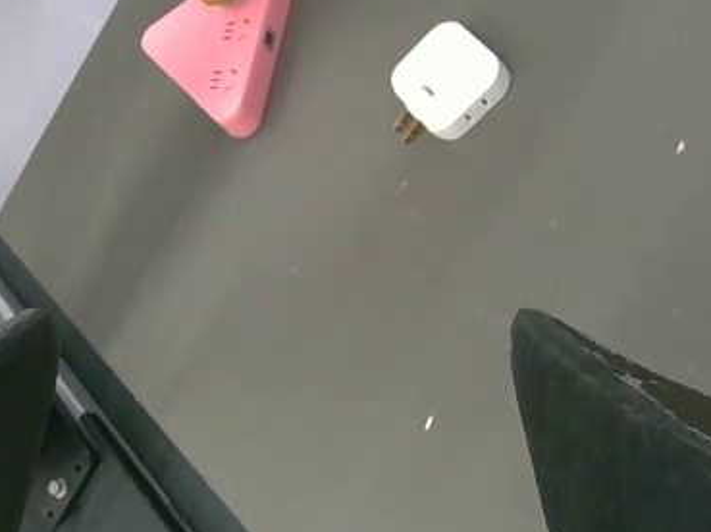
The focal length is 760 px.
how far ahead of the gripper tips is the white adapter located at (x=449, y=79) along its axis 27.0 centimeters
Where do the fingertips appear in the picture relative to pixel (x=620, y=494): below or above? above
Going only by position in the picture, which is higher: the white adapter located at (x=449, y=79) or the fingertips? the white adapter located at (x=449, y=79)
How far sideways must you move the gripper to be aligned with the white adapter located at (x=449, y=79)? right: 9.2 centimeters
